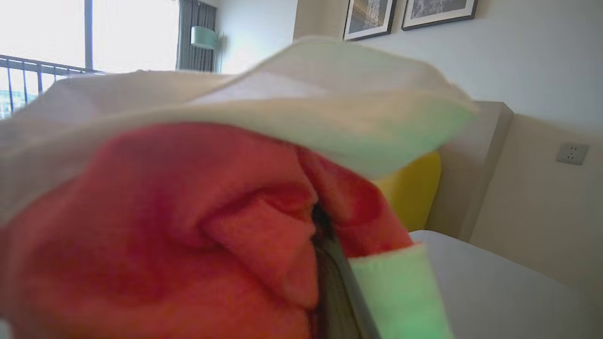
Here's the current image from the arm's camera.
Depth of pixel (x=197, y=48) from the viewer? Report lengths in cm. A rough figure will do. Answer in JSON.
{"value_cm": 301}

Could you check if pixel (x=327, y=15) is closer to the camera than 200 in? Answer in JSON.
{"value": true}

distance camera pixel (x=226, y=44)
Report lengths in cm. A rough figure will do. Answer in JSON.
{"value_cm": 278}

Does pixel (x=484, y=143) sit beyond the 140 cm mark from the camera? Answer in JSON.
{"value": false}

